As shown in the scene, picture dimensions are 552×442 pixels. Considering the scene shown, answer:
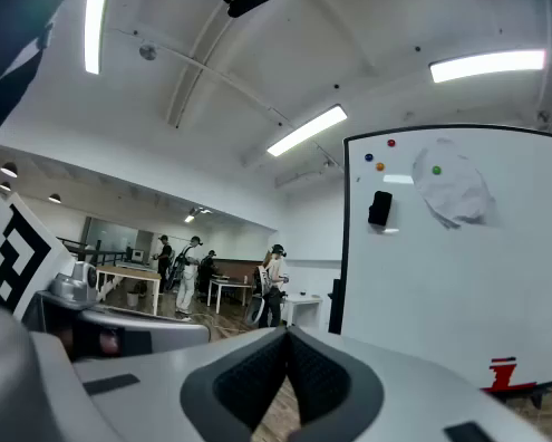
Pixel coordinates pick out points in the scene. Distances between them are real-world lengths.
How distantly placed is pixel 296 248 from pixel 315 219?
80.5cm

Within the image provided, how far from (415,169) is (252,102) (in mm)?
2545

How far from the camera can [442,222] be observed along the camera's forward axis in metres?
0.39

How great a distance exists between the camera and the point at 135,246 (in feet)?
14.53

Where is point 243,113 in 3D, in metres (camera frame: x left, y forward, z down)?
(0.530, 2.531, -1.751)

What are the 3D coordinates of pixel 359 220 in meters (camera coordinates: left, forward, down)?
(-0.295, 0.555, -0.007)

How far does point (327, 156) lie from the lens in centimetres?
293.4

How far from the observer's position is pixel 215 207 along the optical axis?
3.47 metres

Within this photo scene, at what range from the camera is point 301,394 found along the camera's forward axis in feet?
0.22

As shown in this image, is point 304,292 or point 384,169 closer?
point 384,169

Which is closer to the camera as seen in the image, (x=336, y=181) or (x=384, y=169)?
(x=384, y=169)

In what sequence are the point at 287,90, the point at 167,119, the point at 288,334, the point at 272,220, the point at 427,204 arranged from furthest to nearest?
1. the point at 272,220
2. the point at 167,119
3. the point at 287,90
4. the point at 427,204
5. the point at 288,334

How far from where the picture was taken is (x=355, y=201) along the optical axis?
58.5cm

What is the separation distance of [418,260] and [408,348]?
0.28 meters

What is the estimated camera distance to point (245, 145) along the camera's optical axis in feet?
11.06

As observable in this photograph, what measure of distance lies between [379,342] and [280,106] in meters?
2.86

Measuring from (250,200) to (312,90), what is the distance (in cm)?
257.4

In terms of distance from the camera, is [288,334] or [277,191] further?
[277,191]

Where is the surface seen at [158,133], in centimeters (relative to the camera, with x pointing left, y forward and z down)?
(216.9, 268.5, -167.7)

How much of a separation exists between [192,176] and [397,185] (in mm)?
3443

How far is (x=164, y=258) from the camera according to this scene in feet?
14.81

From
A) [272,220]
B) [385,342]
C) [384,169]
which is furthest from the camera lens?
[272,220]

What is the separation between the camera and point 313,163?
11.538 ft
